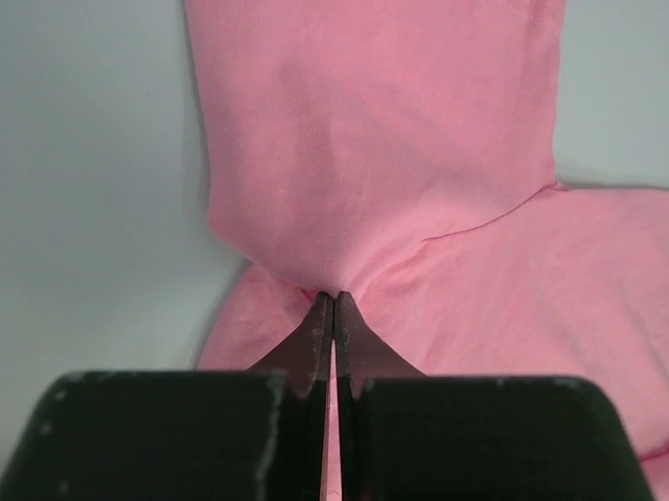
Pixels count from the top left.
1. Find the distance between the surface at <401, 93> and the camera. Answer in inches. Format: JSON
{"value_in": 6.9}
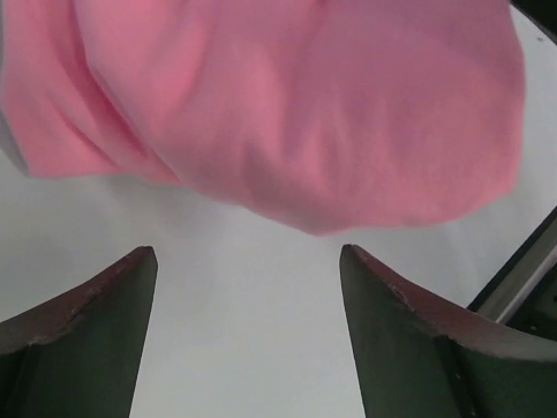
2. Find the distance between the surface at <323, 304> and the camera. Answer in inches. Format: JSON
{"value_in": 10.8}
